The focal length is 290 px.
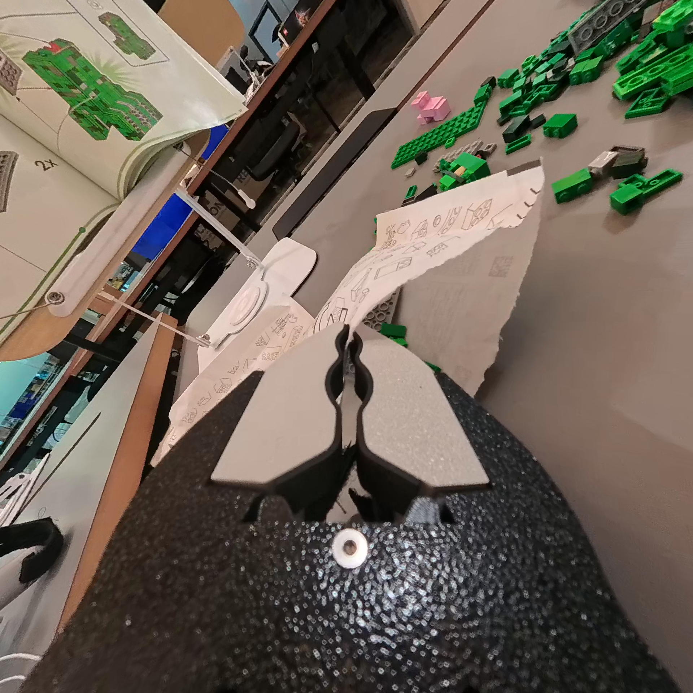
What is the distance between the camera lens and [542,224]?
6.63 inches

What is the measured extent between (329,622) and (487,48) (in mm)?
487

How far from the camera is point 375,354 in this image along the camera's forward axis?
0.105 m

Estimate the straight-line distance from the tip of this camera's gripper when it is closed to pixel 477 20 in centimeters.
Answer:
49.9

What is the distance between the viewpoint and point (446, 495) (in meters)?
0.062

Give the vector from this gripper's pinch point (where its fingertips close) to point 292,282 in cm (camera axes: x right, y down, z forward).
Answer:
(-6.5, -6.7, 20.5)

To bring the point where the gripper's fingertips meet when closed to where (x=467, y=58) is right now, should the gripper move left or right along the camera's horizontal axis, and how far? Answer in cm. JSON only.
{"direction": "right", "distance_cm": 14.1}

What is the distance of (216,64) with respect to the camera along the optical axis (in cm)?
122.2

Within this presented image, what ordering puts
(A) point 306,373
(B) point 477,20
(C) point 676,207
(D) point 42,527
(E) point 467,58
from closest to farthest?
(A) point 306,373
(C) point 676,207
(D) point 42,527
(E) point 467,58
(B) point 477,20

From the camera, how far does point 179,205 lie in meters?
1.539

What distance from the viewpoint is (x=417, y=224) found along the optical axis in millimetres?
166

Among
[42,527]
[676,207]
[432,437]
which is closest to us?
[432,437]

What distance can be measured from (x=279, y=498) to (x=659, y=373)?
13.7 cm

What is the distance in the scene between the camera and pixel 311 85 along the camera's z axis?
4.481 ft

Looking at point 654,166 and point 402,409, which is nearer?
point 402,409

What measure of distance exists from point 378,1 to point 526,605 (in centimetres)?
466.3

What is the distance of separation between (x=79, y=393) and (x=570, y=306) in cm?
247.2

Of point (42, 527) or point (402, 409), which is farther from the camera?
point (42, 527)

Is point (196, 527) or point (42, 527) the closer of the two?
point (196, 527)

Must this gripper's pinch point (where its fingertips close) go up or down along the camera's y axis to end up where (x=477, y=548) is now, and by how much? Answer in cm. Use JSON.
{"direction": "down", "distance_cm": 4.4}

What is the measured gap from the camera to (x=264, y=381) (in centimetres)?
9.1

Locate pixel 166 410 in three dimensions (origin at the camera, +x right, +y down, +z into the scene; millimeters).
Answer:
(-281, 101, 454)

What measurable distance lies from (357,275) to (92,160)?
285mm

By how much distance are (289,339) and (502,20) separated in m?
0.431

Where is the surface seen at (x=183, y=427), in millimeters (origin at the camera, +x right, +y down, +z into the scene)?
(-176, 88, 314)

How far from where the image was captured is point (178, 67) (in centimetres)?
29.7

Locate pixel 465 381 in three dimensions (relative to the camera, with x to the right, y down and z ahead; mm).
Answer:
(59, 17, 144)
